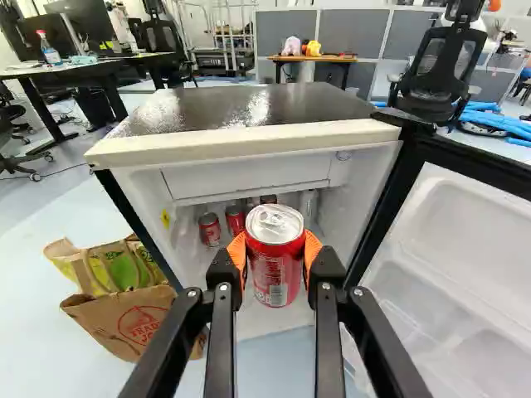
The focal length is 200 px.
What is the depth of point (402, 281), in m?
0.339
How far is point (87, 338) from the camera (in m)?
0.784
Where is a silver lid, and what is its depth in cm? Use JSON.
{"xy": [274, 224], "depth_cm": 17.6}
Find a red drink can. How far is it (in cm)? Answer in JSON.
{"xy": [235, 215], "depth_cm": 59.0}
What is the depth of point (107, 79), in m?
1.532
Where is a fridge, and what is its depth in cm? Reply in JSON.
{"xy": [425, 213], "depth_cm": 28.0}
